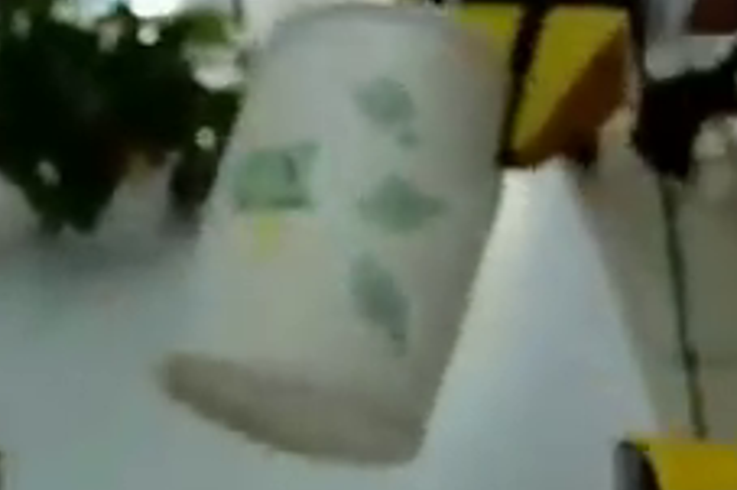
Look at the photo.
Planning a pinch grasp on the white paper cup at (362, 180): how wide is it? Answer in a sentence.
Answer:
That'd be about 5.4 cm.
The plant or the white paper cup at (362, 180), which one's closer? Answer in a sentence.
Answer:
The white paper cup is closer to the camera.
